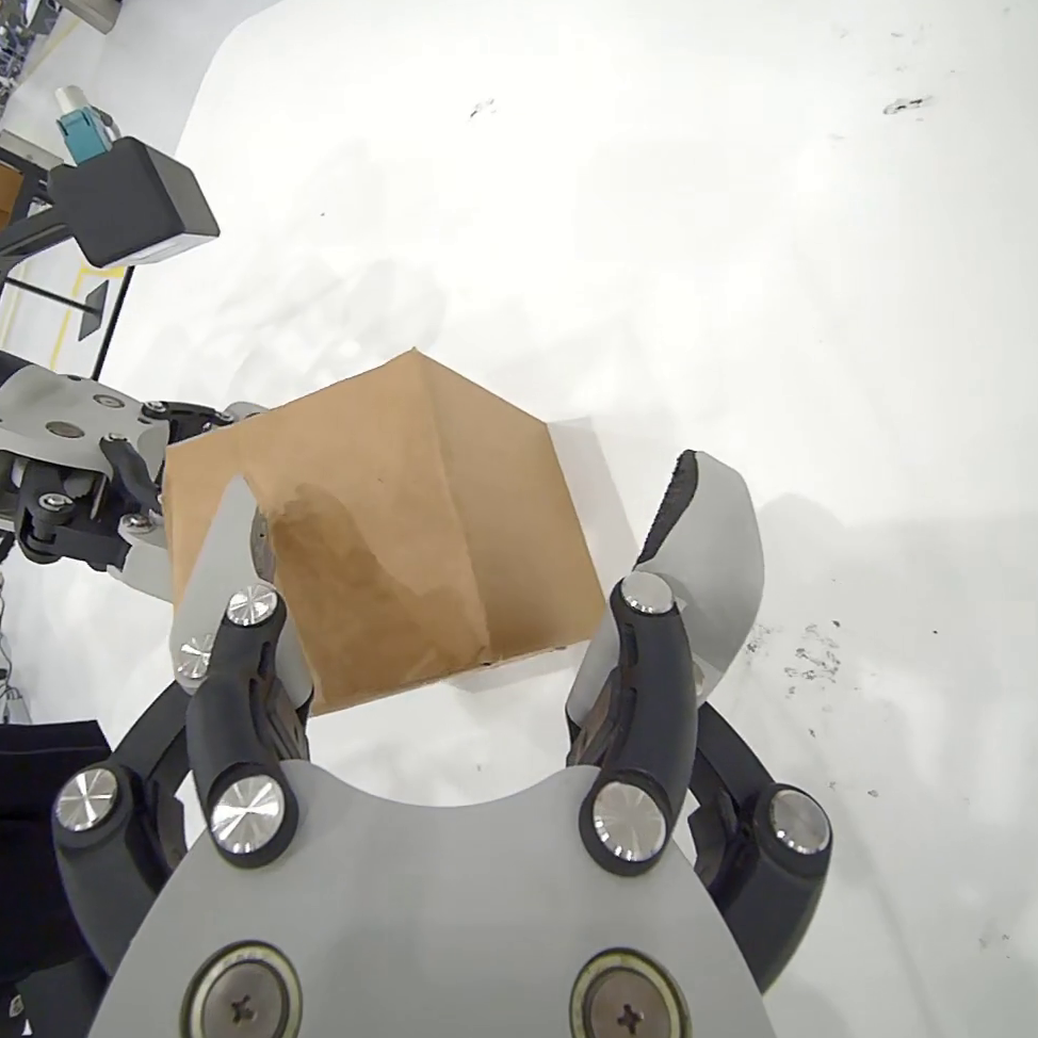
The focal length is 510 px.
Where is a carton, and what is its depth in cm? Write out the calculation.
Location: (407, 517)
Edges: (320, 390), (419, 686)
Size in the image = sqrt((419 - 320)^2 + (686 - 390)^2) = 312 px
True size: about 7.9 cm
Depth = focal length * true size / size in the image = 510 * 7.9 / 312 = 12.9 cm
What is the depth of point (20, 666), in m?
2.12
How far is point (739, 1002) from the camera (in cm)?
4.4
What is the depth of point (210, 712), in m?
0.07
